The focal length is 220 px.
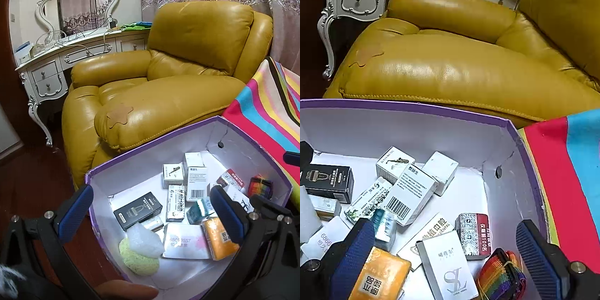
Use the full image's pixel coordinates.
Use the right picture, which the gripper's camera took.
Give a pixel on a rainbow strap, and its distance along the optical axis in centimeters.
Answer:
[499,282], 17.5 centimeters

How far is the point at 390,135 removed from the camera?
10.57 inches

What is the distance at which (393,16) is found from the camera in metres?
0.76

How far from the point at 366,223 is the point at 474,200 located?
0.22m

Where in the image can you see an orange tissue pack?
(377, 286)

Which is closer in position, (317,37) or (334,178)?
(334,178)

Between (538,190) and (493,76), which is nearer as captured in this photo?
(538,190)

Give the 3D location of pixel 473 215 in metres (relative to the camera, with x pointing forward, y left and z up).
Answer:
(0.266, -0.029, -0.081)

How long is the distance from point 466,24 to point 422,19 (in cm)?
17.4

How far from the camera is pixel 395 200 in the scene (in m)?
0.24

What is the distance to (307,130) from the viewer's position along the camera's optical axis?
0.25 m

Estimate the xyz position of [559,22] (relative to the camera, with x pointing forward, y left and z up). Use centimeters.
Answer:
(53.1, -33.8, 39.5)

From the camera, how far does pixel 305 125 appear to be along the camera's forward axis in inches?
9.45

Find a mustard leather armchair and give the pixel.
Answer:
(518,51)

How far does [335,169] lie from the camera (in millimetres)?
255

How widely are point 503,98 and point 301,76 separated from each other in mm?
1483

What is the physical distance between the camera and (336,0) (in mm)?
836

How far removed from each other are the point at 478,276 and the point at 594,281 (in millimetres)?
204

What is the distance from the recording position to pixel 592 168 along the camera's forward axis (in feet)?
0.81

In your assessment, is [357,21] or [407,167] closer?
[407,167]

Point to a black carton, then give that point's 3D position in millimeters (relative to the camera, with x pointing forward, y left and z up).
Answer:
[325, 181], at (242, 155, -38)
